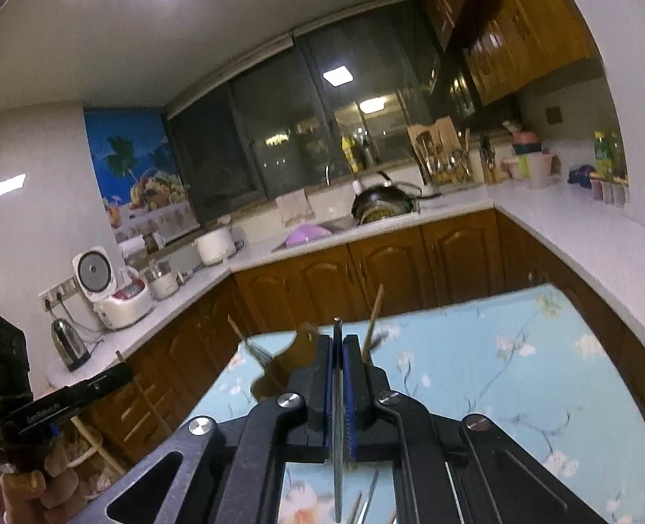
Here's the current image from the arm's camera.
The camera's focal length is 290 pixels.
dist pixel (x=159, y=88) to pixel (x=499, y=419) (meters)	2.59
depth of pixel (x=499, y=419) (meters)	0.28
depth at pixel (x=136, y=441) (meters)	0.77
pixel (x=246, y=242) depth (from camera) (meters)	2.14
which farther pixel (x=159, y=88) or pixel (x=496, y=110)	pixel (x=159, y=88)
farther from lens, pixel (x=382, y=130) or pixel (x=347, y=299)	pixel (x=382, y=130)
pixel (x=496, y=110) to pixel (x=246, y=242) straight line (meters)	2.05
